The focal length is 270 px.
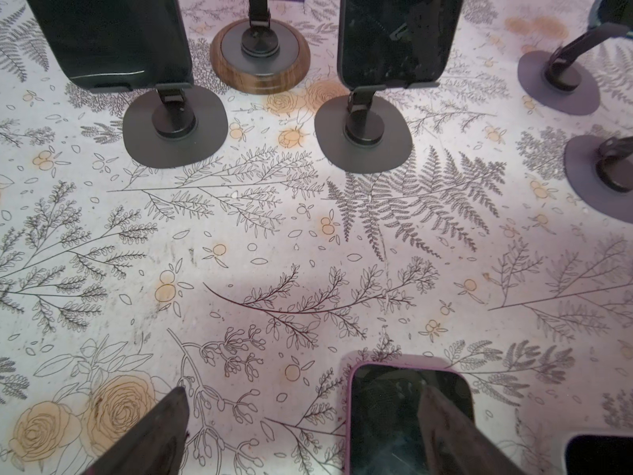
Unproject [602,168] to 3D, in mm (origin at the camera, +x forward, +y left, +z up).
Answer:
(238, -242, 54)

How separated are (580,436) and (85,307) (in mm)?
308

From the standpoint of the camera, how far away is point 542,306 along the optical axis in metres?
0.190

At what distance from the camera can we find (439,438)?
3.12 inches

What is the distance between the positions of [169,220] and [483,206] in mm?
242

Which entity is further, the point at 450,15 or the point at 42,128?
the point at 42,128

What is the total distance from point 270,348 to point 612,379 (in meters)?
0.220

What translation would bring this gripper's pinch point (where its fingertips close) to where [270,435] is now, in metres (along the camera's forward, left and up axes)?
(0.052, 0.021, -0.049)

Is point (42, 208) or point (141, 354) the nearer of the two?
point (141, 354)

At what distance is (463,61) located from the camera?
0.289m

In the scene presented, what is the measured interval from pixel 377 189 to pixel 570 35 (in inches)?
12.52

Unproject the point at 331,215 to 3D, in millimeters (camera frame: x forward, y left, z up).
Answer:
(202, -11, 15)

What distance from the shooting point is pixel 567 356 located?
0.178m

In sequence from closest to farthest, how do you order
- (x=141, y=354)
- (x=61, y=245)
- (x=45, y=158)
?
1. (x=141, y=354)
2. (x=61, y=245)
3. (x=45, y=158)

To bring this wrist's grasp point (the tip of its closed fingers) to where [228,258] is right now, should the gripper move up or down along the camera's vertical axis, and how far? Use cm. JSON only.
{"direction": "up", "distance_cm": 4.1}

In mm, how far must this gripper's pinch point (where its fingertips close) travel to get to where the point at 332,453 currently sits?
79

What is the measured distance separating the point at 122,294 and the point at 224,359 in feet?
0.256

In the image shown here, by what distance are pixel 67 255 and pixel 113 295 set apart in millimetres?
44

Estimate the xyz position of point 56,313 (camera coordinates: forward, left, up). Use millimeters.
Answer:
(157, 161, -44)

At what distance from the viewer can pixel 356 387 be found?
14.9cm

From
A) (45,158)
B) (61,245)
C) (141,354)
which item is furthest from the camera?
(45,158)

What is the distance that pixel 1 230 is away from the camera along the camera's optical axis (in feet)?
0.567

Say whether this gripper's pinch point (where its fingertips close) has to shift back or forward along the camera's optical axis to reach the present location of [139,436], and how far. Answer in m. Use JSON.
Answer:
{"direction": "back", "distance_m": 0.025}

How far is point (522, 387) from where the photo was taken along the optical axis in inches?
6.58

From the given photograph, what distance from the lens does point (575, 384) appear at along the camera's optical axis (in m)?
0.171

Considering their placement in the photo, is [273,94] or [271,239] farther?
[273,94]

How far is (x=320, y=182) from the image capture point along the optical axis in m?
0.213
